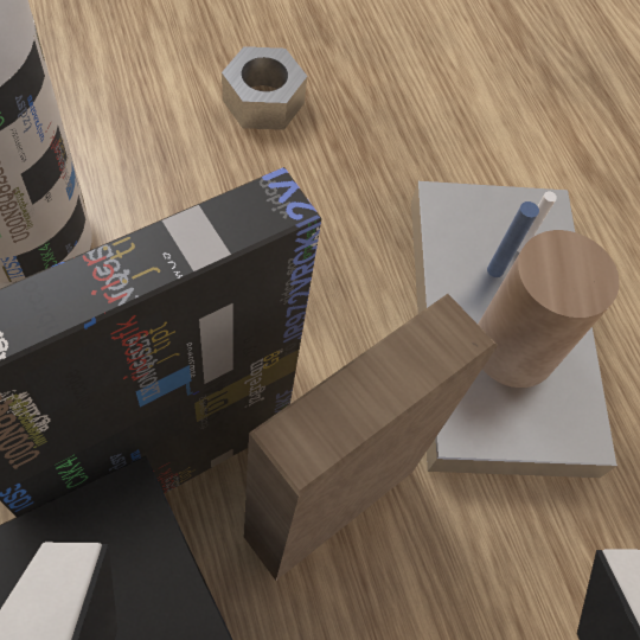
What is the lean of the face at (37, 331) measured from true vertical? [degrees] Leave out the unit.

90

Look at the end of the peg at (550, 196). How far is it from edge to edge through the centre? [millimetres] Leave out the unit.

4

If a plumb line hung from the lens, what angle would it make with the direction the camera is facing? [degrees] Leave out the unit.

29

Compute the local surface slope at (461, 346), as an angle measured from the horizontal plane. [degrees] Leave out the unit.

0

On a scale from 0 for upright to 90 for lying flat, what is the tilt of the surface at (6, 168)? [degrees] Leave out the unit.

0

